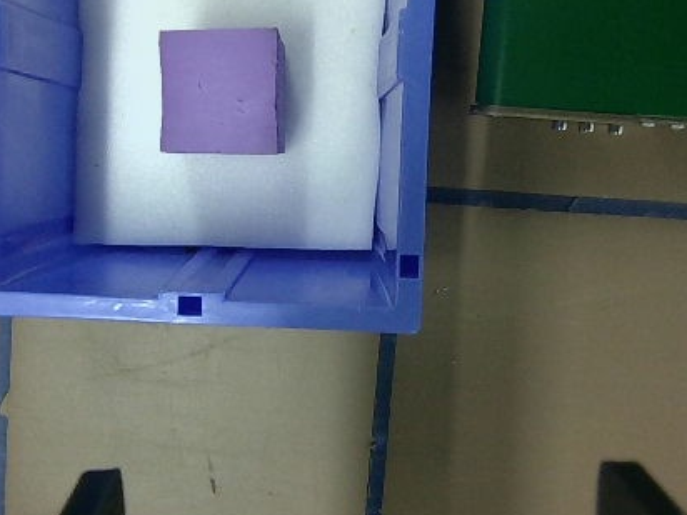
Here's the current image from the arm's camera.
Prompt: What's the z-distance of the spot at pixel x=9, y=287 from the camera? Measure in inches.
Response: 13.3

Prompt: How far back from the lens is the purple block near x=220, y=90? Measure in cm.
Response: 36.4

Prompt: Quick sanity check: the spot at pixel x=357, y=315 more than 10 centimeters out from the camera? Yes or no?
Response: yes

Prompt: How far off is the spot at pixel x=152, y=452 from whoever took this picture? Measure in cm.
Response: 48.8

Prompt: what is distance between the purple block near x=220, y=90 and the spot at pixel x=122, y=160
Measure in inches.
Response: 3.6

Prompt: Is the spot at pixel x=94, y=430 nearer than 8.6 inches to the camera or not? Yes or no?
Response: no

